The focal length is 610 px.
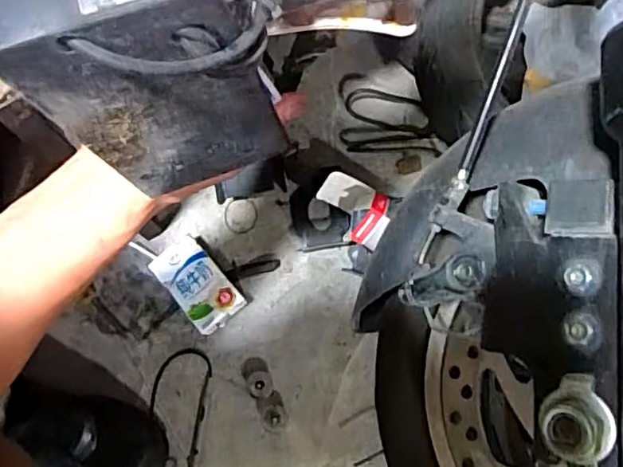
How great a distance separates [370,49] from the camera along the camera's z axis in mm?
815

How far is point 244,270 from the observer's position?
0.76 m

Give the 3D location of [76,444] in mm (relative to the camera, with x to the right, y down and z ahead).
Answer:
(-260, 233, 672)

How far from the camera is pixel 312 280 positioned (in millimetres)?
759

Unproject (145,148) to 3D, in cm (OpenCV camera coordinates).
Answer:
(-8.3, -4.3, 30.4)

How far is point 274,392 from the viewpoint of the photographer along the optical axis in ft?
2.37

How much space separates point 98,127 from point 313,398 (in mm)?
522

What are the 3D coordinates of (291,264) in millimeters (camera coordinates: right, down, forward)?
(-26, 39, 762)

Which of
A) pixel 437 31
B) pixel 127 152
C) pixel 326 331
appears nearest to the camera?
pixel 127 152

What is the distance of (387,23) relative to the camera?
28.7 centimetres

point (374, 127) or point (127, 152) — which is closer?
point (127, 152)

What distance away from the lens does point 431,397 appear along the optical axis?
0.944ft

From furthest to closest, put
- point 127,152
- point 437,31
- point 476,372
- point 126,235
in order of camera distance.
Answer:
point 437,31, point 126,235, point 127,152, point 476,372

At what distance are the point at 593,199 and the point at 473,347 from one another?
8.6 centimetres

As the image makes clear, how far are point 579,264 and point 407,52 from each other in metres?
0.66

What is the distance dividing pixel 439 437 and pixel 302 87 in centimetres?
59.5

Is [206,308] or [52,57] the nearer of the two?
[52,57]

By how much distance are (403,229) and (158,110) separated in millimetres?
125

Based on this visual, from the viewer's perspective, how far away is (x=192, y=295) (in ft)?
2.36

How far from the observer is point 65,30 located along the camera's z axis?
211 mm

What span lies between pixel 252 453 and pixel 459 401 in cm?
51.3

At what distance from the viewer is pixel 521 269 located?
0.21m

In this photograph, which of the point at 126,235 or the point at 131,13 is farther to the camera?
the point at 126,235
